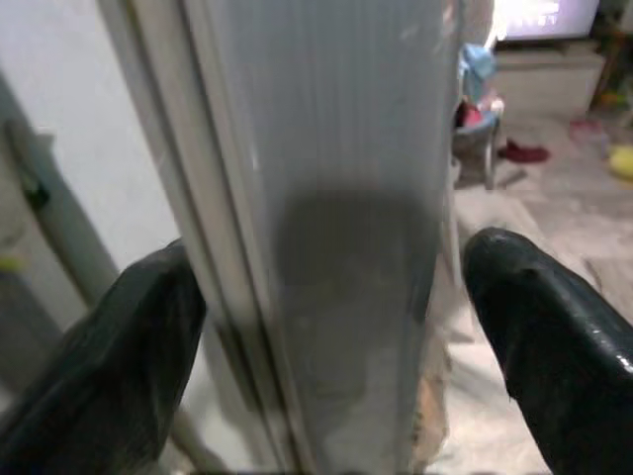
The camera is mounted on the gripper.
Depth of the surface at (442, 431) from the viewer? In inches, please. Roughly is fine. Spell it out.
Thirty-two inches

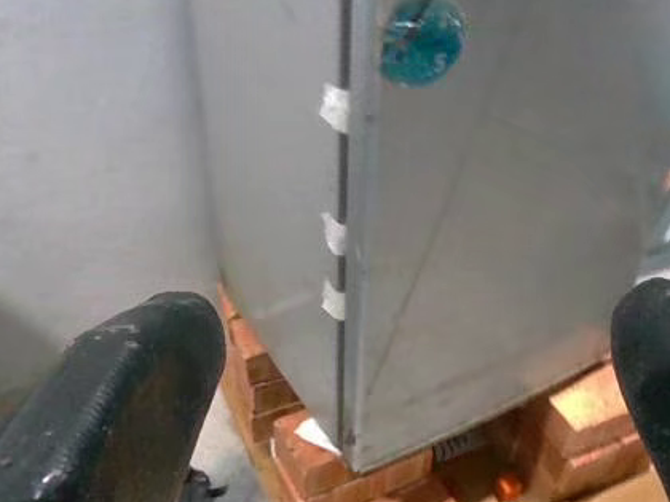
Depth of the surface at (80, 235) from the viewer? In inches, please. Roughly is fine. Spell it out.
Thirty-eight inches

